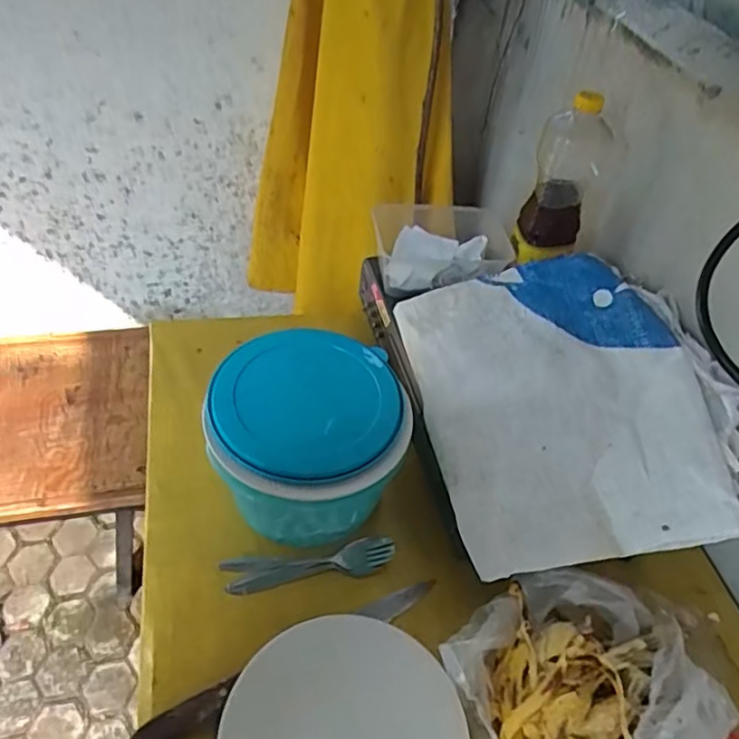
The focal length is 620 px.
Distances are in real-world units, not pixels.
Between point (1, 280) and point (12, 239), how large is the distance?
0.344ft

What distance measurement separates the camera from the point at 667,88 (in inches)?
27.15

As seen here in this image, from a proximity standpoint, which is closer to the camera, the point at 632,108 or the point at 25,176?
the point at 632,108

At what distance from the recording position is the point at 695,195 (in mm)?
666

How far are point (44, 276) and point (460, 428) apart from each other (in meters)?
0.932

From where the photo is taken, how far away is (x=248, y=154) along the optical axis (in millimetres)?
1090

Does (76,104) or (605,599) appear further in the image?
(76,104)

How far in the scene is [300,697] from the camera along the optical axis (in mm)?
535

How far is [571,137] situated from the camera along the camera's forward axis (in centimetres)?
69.5

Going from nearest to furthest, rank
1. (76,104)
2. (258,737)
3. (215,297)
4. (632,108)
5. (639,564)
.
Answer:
1. (258,737)
2. (639,564)
3. (632,108)
4. (76,104)
5. (215,297)

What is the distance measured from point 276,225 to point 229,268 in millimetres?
182

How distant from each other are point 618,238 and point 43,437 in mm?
922

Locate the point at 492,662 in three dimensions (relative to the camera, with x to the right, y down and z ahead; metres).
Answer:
(0.115, 0.274, 0.583)

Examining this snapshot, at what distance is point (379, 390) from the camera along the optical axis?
631mm

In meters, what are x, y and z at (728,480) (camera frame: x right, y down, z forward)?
(0.334, 0.103, 0.581)

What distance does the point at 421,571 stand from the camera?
25.02 inches

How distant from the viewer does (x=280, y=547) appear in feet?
2.143

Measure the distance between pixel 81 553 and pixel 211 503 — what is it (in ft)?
2.948

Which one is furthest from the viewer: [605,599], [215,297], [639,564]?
[215,297]

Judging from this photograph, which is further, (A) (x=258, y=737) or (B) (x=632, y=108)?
(B) (x=632, y=108)

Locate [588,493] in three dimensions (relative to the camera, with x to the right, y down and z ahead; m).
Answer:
(0.211, 0.119, 0.603)

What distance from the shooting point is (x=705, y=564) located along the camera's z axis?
0.683m

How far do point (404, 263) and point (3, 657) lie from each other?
1152 mm
